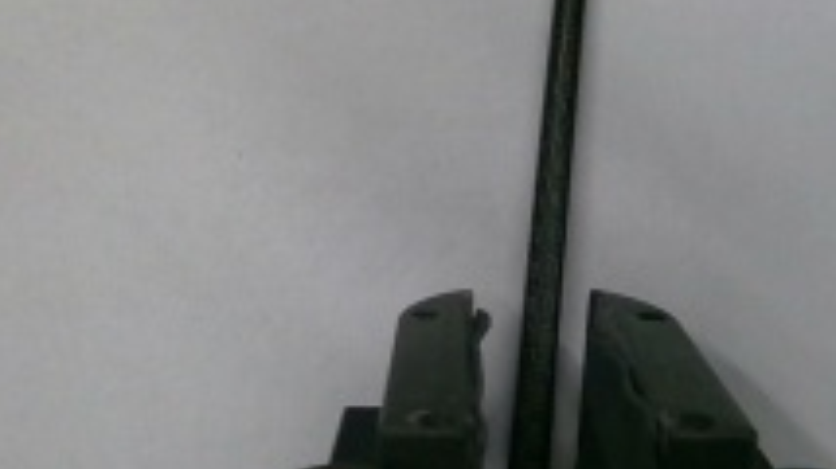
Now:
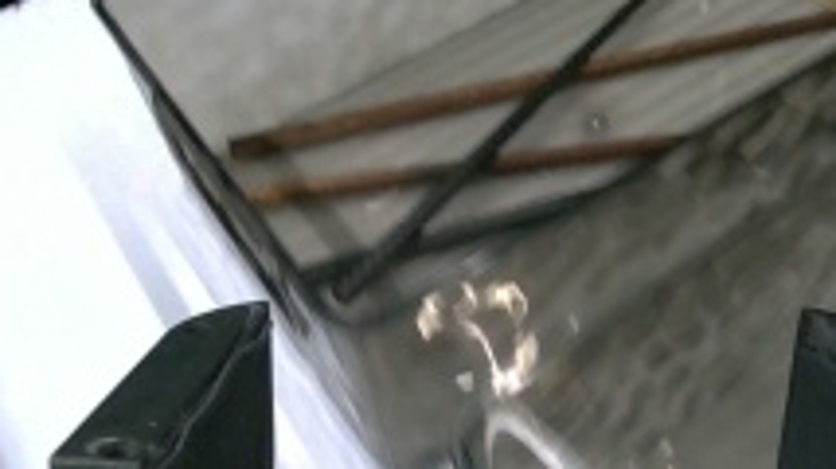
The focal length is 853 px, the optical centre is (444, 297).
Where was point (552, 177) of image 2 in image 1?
out of view
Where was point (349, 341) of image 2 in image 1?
out of view
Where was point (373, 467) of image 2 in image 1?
out of view
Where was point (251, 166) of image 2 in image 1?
out of view
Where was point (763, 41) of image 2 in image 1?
out of view
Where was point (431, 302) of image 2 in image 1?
out of view
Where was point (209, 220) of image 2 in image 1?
out of view
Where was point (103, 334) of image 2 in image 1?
out of view
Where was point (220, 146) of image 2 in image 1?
out of view
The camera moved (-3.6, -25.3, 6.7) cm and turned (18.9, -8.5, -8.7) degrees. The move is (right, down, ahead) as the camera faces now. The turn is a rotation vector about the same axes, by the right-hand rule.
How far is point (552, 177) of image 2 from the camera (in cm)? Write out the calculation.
Same point in image 1: out of view, so can't triangulate
Depth: about 28.6 cm
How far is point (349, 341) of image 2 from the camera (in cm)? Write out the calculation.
Same point in image 1: out of view, so can't triangulate
Depth: about 16.9 cm
